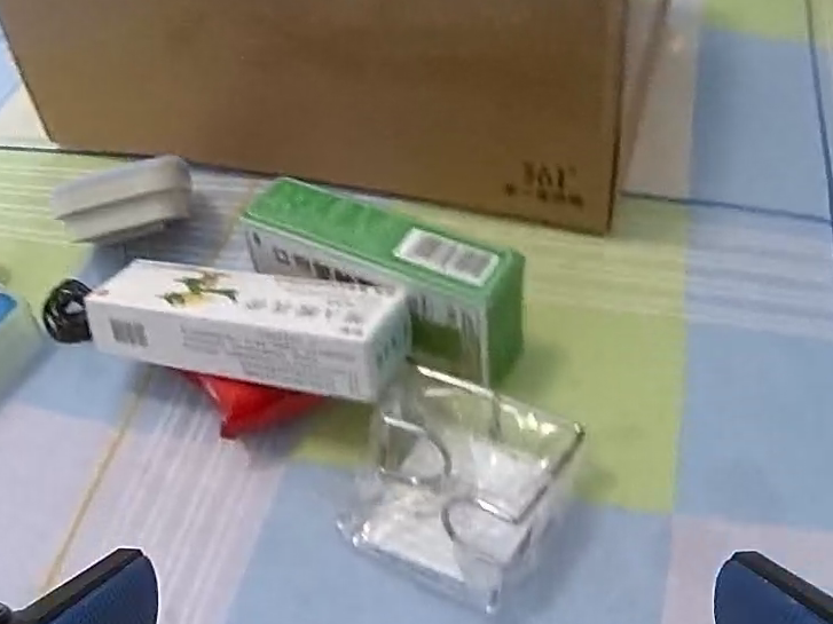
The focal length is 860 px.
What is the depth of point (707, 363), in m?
0.347
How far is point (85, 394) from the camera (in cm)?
35.6
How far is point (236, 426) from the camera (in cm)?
31.8
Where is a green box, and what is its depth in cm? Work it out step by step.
Pixel: (301, 229)
Opposite edges: (244, 232), (522, 325)
Apparent size = sqrt((522 - 244)^2 + (325 - 232)^2) = 293 px
Physical size: about 11.9 cm
Depth = focal length * physical size / apparent size = 860 * 11.9 / 293 = 34.9 cm
